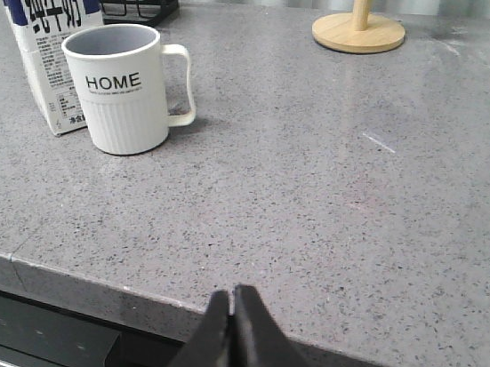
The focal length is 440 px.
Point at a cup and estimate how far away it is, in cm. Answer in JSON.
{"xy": [113, 59], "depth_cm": 34.8}
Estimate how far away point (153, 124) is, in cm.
40.2
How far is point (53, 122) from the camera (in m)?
0.431
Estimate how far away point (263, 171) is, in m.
0.383
